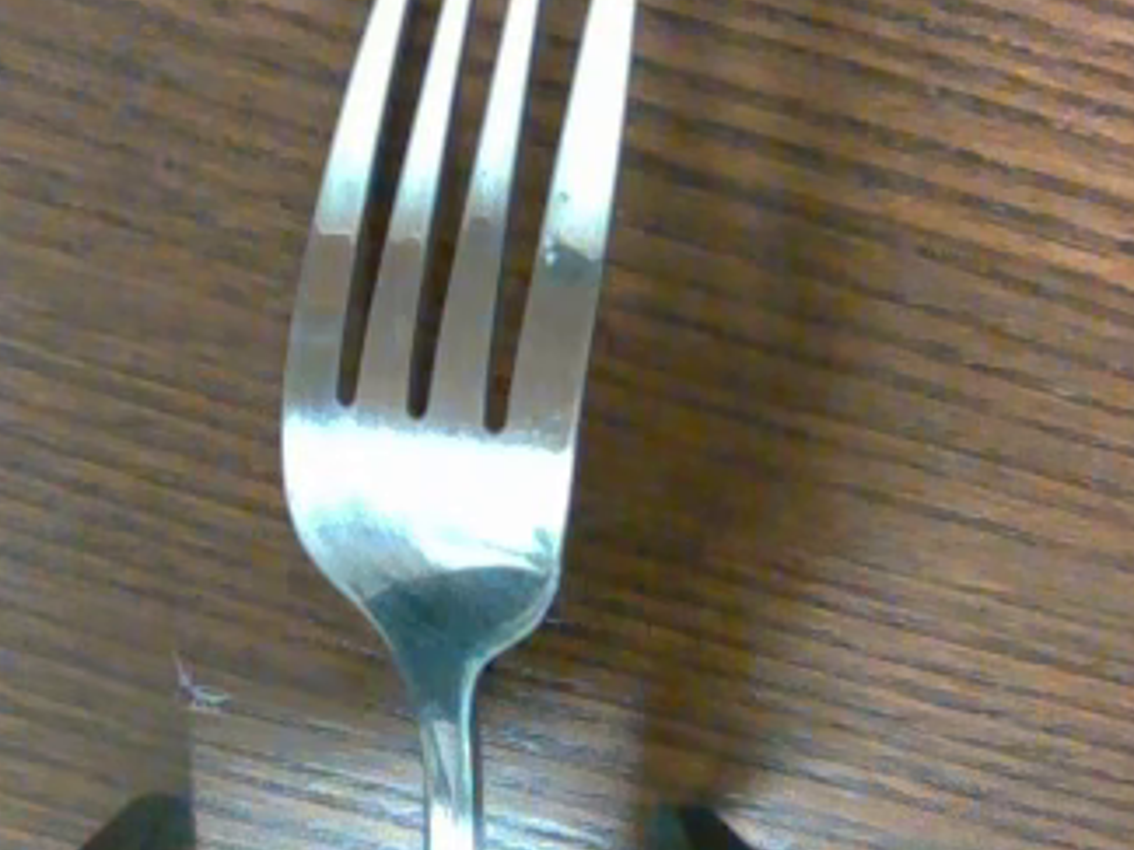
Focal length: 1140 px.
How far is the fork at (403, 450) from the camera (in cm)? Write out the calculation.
True size ≈ 2.3 cm
Edge pixels: (286, 433), (573, 475)
Apparent size = √((573 − 286)² + (475 − 433)²) = 290 px
Distance from the camera = focal length × true size ÷ apparent size = 1140 × 2.3 ÷ 290 = 9.0 cm
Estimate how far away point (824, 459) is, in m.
0.09
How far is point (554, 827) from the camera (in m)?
0.10
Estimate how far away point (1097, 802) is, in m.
0.10
